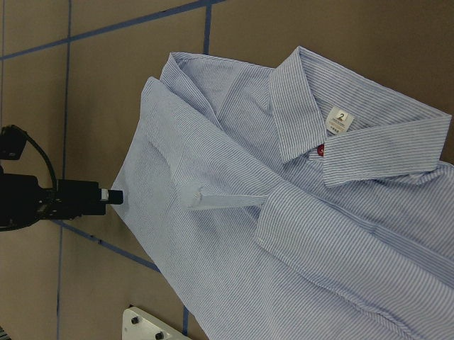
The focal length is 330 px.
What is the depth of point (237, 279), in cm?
40.2
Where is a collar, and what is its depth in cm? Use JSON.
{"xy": [402, 141], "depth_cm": 29.0}
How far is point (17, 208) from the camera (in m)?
0.43
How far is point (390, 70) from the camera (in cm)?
30.3
